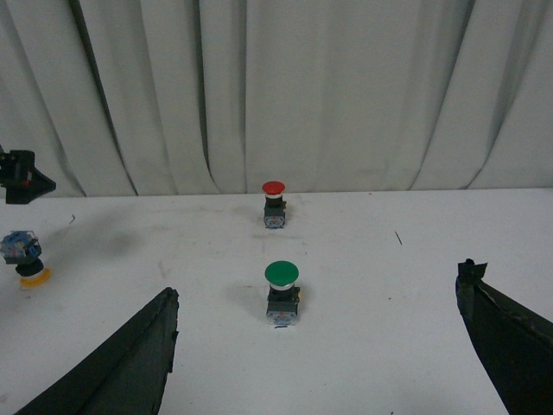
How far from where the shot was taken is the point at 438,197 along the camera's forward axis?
0.679 metres

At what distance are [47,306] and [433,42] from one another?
0.682m

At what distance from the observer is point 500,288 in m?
0.462

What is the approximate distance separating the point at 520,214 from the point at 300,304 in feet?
1.506

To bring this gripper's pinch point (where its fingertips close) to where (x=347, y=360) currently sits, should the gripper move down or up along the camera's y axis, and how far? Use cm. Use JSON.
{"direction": "down", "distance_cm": 14.0}

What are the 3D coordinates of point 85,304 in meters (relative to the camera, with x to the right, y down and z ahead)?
(-0.257, 0.124, 0.456)

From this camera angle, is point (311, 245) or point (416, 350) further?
point (311, 245)

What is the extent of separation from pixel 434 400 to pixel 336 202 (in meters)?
0.396

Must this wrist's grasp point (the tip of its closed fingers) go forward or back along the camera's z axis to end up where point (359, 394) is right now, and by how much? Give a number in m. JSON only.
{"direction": "forward", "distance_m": 0.241}

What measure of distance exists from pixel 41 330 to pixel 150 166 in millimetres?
341

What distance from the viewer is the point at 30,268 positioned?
473mm

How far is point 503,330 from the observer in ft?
0.272

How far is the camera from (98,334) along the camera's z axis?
1.362 ft

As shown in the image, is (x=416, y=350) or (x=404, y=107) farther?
(x=404, y=107)

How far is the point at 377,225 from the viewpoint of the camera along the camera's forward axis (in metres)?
0.600

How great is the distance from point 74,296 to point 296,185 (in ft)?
1.396

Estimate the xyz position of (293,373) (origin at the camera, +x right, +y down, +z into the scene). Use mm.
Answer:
(17, 171, 362)

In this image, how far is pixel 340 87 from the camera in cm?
57.6

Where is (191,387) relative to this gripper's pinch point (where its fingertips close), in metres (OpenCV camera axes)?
(-0.096, 0.159, 0.252)

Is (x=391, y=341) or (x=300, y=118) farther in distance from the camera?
(x=300, y=118)

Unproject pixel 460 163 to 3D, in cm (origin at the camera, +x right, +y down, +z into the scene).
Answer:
(35.0, -9.2, 65.5)

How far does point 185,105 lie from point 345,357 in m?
0.458

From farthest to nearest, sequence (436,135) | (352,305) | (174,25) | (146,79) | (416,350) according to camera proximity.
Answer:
(436,135), (146,79), (174,25), (352,305), (416,350)

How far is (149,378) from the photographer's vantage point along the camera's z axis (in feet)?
0.270

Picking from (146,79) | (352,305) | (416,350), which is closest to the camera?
(416,350)

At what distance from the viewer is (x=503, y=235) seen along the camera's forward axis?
0.564 m

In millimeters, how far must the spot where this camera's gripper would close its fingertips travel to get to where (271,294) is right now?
303
